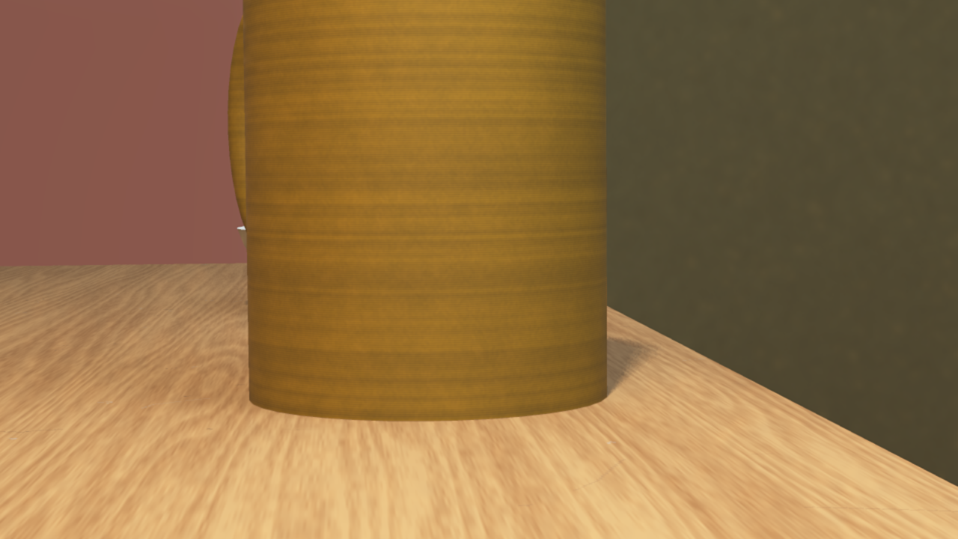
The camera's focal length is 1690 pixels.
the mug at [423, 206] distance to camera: 12.5 inches.
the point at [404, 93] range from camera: 12.5 inches.
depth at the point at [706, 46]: 169.5 inches.
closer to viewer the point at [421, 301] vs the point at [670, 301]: The point at [421, 301].
